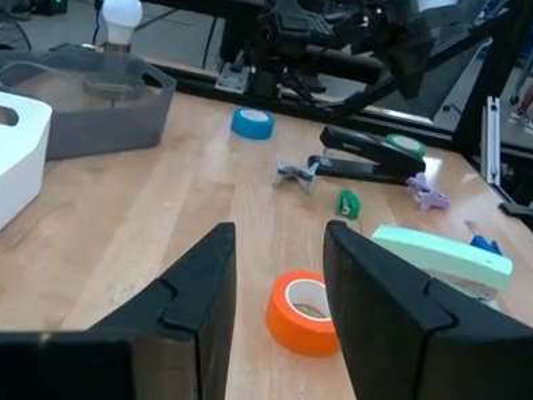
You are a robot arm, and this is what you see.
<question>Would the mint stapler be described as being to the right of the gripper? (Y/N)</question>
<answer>Y</answer>
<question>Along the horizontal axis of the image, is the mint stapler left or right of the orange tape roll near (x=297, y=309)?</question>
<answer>right</answer>
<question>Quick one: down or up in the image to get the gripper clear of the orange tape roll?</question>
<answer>up</answer>
